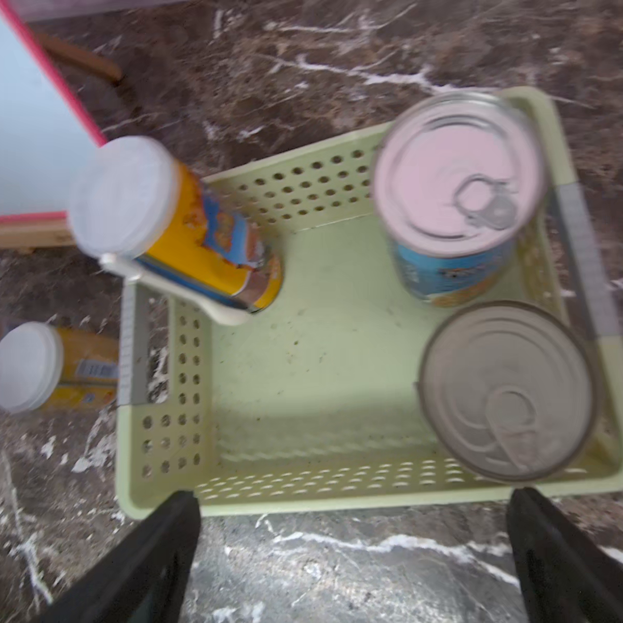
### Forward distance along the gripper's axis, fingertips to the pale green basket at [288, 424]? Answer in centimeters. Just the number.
15.5

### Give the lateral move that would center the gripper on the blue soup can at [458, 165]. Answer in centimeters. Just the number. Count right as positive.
5.5

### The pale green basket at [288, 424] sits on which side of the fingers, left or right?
left

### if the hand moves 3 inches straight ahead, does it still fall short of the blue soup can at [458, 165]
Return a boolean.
true

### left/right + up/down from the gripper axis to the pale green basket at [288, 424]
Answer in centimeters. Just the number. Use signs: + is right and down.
-5.1, 11.7

